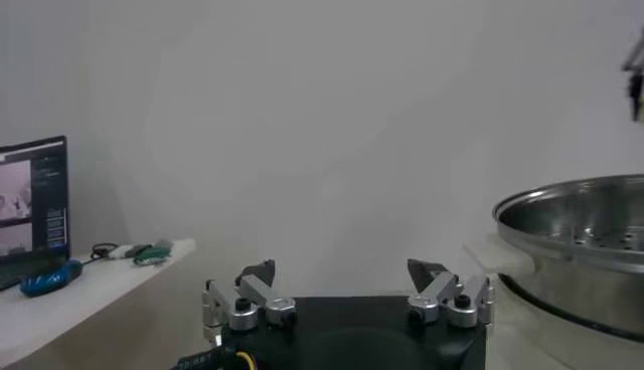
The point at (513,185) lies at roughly 64 centimetres from the camera.
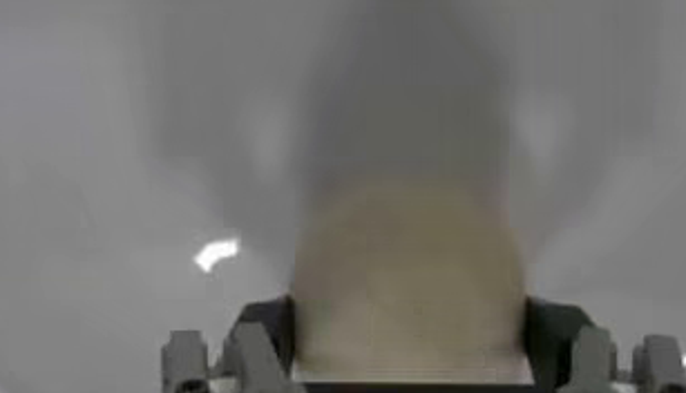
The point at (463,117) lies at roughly 24 centimetres from the camera.
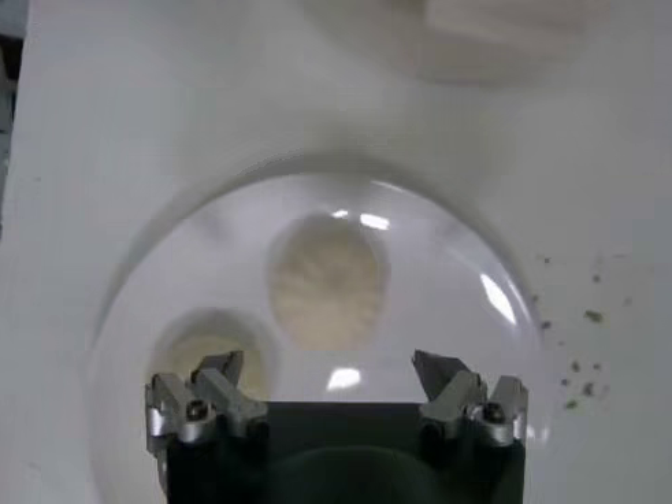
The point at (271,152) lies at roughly 33 centimetres from the camera.
